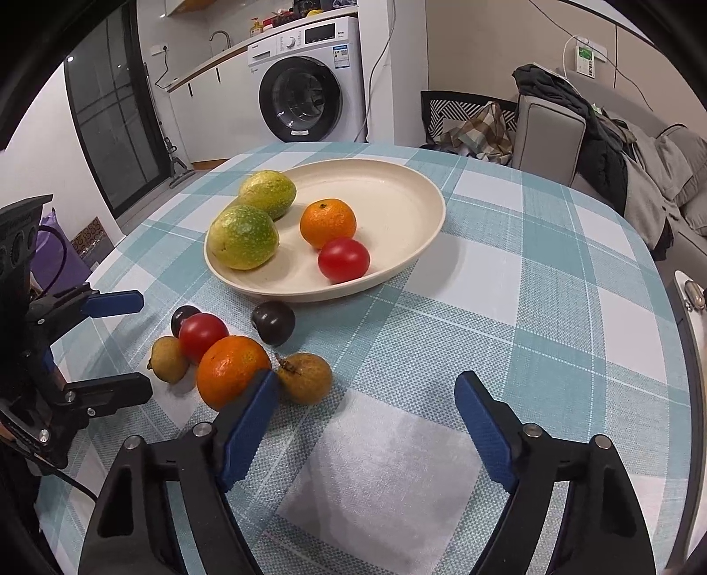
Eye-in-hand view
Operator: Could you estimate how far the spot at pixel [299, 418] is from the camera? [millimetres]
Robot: 125mm
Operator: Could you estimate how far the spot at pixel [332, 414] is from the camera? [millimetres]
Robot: 126mm
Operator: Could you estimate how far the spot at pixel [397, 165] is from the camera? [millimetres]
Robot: 238mm
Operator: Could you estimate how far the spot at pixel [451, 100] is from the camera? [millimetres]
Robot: 1073mm
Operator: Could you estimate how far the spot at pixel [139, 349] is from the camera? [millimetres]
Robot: 158mm
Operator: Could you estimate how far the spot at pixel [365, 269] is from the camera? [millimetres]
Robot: 163mm
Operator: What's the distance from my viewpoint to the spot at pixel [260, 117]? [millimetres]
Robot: 1155mm
